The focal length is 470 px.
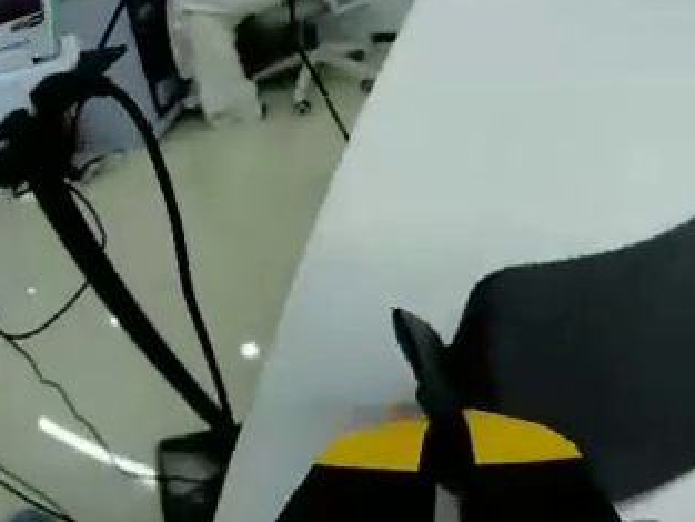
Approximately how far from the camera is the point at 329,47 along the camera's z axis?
2039 millimetres

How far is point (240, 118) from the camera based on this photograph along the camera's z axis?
1.935 metres

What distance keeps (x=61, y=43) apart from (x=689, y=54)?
584mm

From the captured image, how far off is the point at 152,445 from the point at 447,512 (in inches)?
41.48

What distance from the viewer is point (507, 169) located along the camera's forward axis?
292 millimetres

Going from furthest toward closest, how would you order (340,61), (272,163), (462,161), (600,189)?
(340,61)
(272,163)
(462,161)
(600,189)

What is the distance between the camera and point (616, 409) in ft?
0.560

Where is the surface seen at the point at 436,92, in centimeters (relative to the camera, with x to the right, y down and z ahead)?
(7.2, -14.2, 37.4)

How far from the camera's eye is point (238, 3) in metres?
1.532

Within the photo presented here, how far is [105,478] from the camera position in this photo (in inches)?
37.43

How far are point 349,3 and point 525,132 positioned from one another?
5.243ft

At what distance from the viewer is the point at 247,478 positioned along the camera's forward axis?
7.17 inches

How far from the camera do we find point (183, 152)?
6.049 feet

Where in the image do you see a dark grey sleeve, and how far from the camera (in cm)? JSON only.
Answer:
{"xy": [678, 336], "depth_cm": 18.6}

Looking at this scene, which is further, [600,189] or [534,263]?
[600,189]

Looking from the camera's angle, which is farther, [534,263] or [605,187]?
[605,187]

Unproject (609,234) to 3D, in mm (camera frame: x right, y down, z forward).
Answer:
(148, -13, 239)

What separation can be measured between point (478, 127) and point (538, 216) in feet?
0.338
